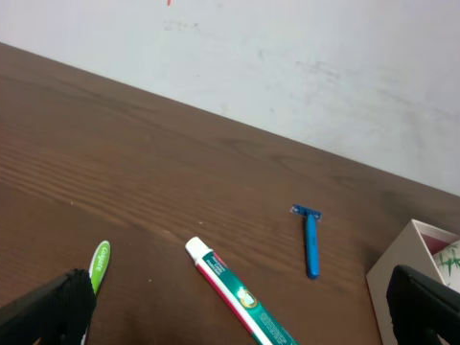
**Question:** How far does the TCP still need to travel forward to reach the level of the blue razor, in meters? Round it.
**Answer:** 0.27 metres forward.

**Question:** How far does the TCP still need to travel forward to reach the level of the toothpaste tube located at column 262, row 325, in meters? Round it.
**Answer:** 0.10 metres forward.

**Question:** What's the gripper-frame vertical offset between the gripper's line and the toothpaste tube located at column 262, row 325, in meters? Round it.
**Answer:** 0.15 metres down.

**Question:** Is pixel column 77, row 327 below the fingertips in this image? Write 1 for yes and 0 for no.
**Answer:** 1.

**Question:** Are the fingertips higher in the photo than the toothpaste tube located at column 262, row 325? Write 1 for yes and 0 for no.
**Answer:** 1.

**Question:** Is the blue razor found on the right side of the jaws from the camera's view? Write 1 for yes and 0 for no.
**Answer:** 1

